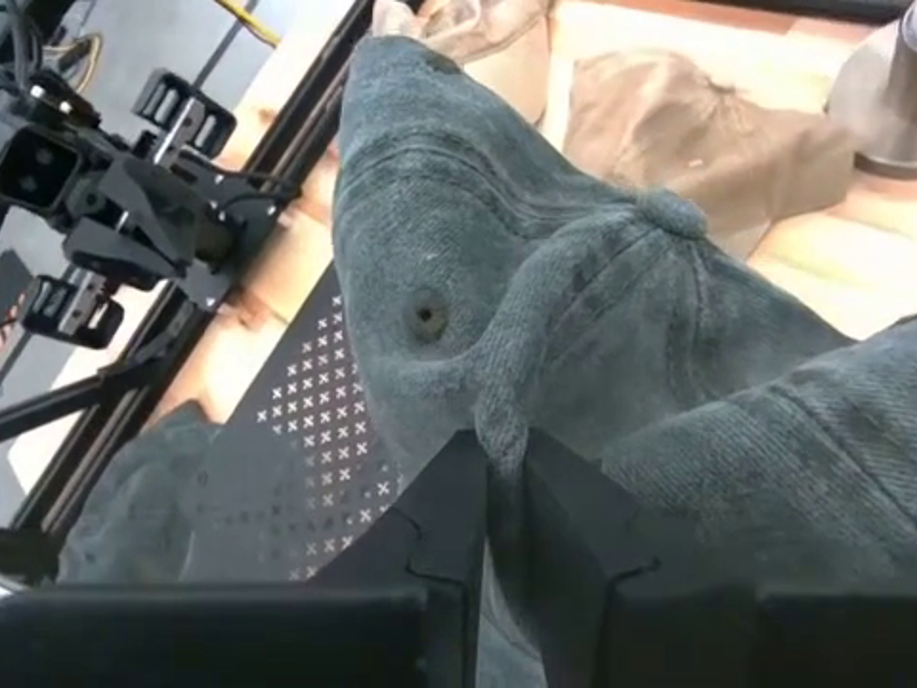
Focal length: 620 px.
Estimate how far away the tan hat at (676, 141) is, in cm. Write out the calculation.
Real size ≈ 17.6 cm
Opposite edges: (571, 96), (826, 206)
Apparent size = √((826 - 571)² + (206 - 96)²) = 278 px
Depth = focal length × real size / apparent size = 620 × 17.6 / 278 = 39.3 cm
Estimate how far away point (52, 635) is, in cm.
3.4
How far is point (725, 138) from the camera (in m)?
0.360
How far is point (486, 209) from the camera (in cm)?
12.2
